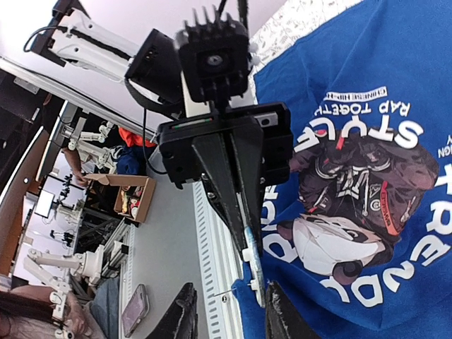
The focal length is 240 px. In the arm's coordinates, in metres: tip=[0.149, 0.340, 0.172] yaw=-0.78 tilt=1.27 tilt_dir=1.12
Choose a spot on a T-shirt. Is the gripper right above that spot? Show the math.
T-shirt: pixel (357, 229)
Going straight down, the gripper lands at: (333, 299)
Offset right in the picture ≈ 0.023 m
Offset up in the picture ≈ 0.056 m
Picture right, in the arm's axes = (cos(yaw), sin(yaw)) = (cos(-0.78), sin(-0.78)) = (0.711, -0.703)
Picture up, in the arm's axes = (-sin(yaw), cos(yaw)) = (0.703, 0.711)
Move = offset right * picture right + offset up * picture up = 0.023 * (0.711, -0.703) + 0.056 * (0.703, 0.711) = (0.056, 0.024) m
Target = tip + move = (0.149, 0.340) + (0.056, 0.024) = (0.205, 0.364) m
Distance to move = sqrt(0.056^2 + 0.024^2) = 0.061 m
Lined up (within 0.02 m)? 0.061 >= 0.02, so no
